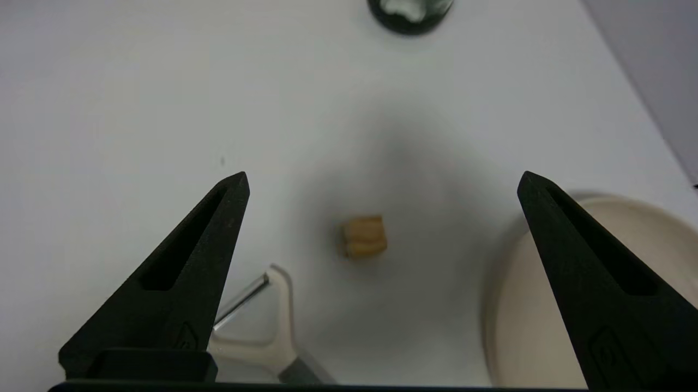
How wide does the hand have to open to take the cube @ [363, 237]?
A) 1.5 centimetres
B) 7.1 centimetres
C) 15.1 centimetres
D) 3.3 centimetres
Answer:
D)
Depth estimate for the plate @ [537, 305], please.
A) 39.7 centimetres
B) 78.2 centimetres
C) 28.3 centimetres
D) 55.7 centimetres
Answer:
C)
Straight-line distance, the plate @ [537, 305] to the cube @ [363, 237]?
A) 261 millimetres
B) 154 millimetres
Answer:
B)
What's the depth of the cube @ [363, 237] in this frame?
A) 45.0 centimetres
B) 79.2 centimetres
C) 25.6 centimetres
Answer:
C)
